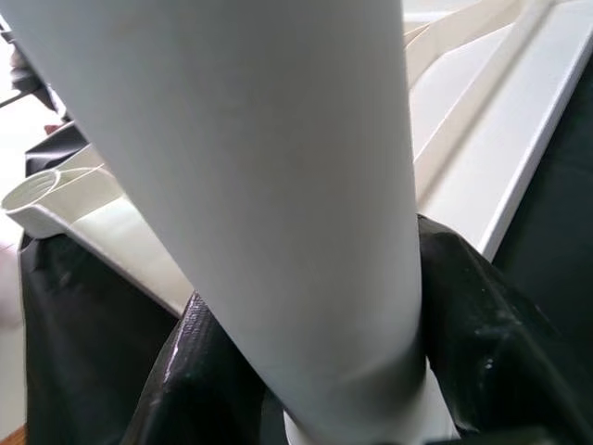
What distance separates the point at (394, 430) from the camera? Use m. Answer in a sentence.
The depth of the point at (394, 430) is 0.071 m.
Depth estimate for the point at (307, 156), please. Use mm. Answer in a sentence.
The point at (307, 156) sits 51 mm from the camera.
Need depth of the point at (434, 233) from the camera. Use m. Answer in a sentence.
Looking through the camera, the point at (434, 233) is about 0.071 m away.
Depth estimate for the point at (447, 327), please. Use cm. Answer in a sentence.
The point at (447, 327) is at a depth of 5.9 cm.
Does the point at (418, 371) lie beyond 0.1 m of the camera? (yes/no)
No
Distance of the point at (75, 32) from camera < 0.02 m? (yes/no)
No
